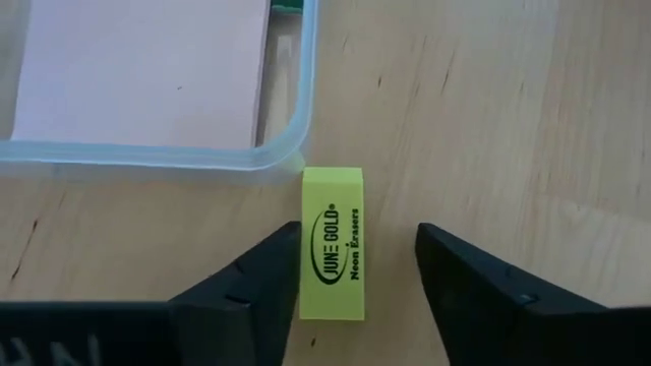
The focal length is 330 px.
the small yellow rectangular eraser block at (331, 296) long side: 4.7 cm.
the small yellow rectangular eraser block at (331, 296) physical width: 1.9 cm.
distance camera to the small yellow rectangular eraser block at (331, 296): 9.9 cm.
